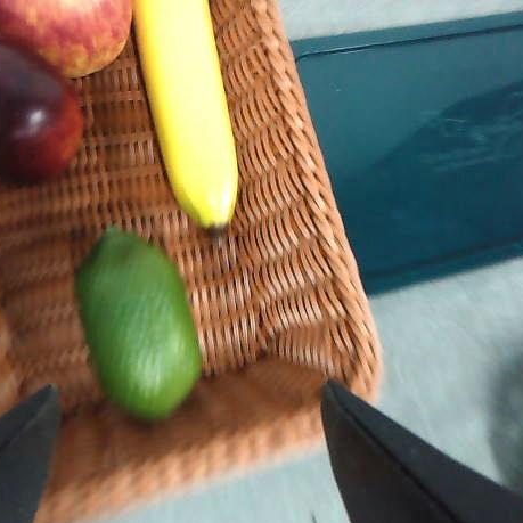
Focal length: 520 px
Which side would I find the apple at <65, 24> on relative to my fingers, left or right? left
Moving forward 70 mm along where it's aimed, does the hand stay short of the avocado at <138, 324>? Yes
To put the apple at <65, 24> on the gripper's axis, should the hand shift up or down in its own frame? up
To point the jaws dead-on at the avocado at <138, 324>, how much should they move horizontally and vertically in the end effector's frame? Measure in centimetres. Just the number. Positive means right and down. (-2.4, 2.5)
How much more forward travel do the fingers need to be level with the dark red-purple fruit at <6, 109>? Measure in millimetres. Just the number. 125
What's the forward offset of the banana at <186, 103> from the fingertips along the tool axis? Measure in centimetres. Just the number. 16.7
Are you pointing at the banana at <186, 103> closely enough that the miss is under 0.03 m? No
